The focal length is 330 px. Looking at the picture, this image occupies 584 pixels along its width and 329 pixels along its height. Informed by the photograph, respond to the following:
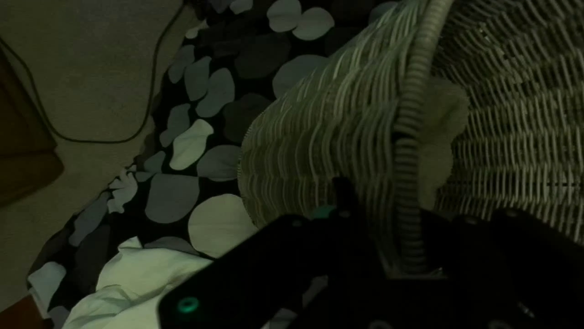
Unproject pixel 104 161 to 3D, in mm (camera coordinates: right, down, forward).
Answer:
(-722, -14, 1276)

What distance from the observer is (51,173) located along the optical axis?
1.23m

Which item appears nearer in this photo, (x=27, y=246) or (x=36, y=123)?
(x=36, y=123)

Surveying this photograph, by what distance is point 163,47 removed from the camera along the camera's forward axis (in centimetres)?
120.1

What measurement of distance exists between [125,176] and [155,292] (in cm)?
27.6

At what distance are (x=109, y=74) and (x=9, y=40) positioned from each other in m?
0.39

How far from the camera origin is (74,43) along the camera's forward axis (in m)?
1.22

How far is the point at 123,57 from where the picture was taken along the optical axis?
1.21 m

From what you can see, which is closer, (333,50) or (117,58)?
(333,50)

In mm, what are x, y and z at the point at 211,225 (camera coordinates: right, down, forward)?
(-116, 85, 472)

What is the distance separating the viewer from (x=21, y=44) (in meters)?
1.23

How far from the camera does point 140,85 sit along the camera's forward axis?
1224 millimetres

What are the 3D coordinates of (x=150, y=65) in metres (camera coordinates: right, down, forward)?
(-0.521, -0.362, 1.212)

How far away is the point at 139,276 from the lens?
458mm

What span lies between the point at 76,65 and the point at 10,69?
237 millimetres

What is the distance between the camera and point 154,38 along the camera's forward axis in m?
1.20

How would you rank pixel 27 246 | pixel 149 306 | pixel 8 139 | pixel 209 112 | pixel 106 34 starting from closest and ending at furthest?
pixel 149 306 → pixel 209 112 → pixel 8 139 → pixel 106 34 → pixel 27 246

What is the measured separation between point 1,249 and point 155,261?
1351mm

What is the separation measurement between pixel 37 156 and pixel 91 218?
2.483 ft

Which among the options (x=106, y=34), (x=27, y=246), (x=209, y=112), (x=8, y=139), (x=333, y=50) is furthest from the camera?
(x=27, y=246)

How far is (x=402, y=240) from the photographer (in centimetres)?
10.9

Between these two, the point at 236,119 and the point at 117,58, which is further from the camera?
the point at 117,58
